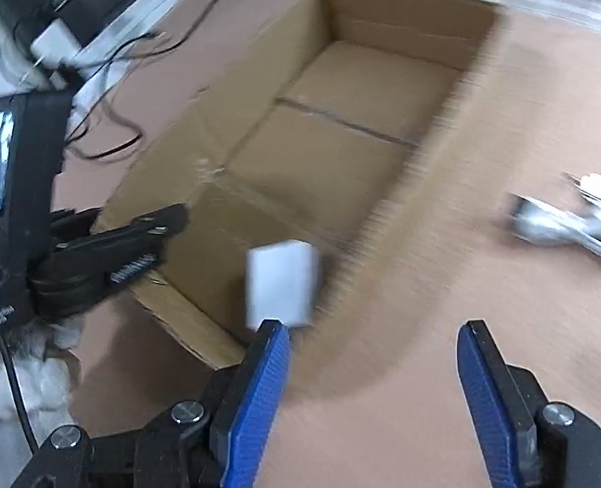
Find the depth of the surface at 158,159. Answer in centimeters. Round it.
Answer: 28
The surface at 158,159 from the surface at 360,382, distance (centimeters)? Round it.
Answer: 19
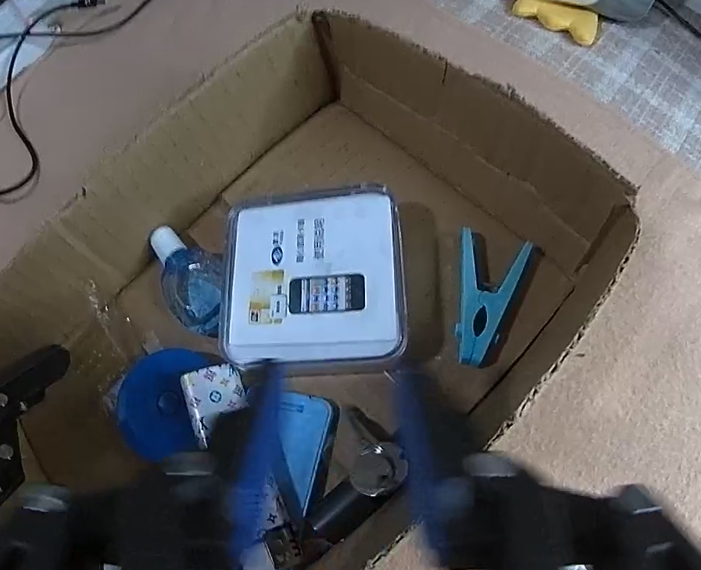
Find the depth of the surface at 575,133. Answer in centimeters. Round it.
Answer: 22
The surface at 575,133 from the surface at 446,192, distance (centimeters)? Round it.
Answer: 8
